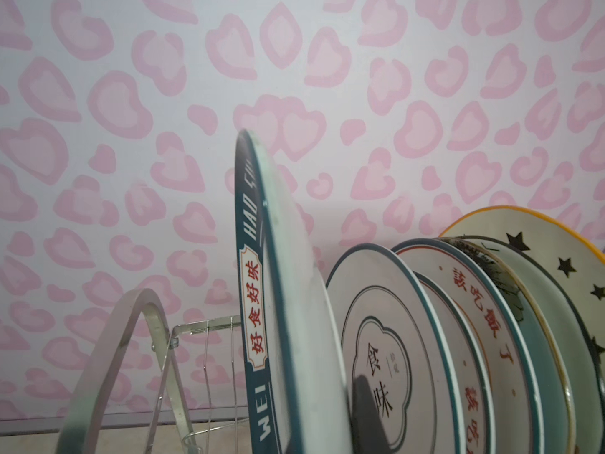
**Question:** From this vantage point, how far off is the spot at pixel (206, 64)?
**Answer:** That's 0.362m.

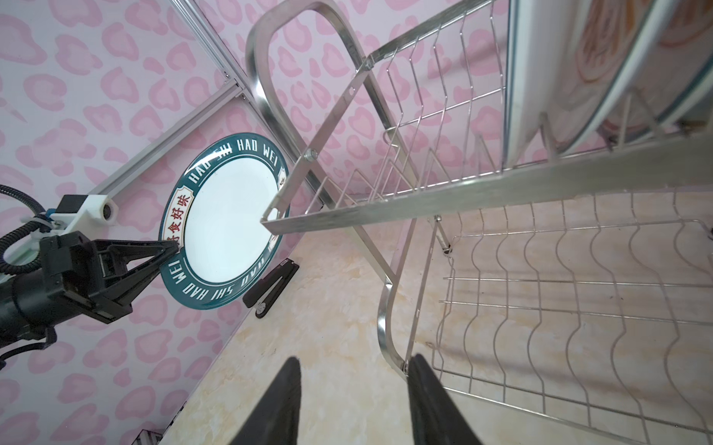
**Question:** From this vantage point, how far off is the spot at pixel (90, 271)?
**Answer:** That's 0.267m.

